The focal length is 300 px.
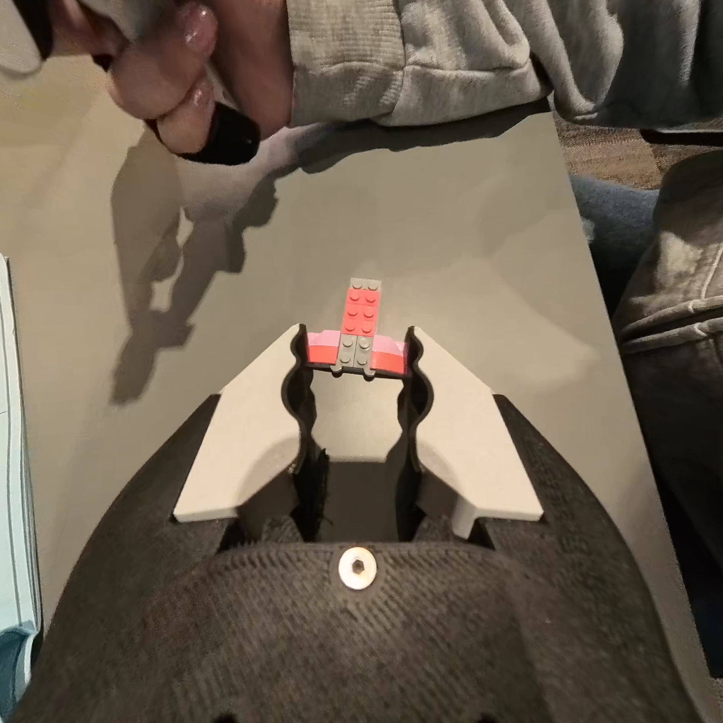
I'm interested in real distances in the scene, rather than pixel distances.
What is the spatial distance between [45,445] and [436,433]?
0.189 metres

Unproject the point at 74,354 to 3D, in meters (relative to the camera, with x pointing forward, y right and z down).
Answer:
(0.161, -0.152, -0.004)

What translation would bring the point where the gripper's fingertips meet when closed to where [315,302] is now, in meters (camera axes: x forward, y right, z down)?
(0.010, -0.025, -0.016)

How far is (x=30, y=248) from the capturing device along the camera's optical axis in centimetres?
18.0

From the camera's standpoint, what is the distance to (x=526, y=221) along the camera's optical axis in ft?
0.554

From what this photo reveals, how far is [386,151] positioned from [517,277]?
11.1 centimetres

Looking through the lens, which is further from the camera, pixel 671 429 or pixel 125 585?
pixel 671 429

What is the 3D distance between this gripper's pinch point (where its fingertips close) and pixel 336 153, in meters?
0.120

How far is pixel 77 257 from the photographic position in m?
0.177

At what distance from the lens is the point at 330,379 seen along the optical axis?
15.1 centimetres

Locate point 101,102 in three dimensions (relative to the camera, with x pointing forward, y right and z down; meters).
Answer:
(0.209, -0.179, -0.178)

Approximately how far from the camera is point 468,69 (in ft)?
0.548

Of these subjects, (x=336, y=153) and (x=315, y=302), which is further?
(x=336, y=153)

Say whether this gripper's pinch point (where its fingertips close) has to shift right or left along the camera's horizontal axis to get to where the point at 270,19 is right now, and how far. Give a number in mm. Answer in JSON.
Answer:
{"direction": "left", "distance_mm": 39}

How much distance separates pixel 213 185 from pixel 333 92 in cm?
8.7

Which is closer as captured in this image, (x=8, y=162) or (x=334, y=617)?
(x=334, y=617)

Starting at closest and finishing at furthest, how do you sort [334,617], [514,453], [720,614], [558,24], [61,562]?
1. [334,617]
2. [514,453]
3. [61,562]
4. [558,24]
5. [720,614]

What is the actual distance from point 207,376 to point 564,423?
0.572 ft

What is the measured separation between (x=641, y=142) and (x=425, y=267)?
1.399 meters

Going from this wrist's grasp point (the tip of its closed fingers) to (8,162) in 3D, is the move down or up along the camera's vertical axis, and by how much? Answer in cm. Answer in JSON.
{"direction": "up", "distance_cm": 11.5}

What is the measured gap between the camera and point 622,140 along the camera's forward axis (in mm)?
1012

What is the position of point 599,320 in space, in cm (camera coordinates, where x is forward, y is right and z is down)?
(15.2, 11.9, -2.0)

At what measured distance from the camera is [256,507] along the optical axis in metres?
0.063

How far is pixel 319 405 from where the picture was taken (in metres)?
0.148

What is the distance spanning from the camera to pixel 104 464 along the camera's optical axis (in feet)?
0.477

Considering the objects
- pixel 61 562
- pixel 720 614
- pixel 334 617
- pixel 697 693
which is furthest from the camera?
pixel 720 614
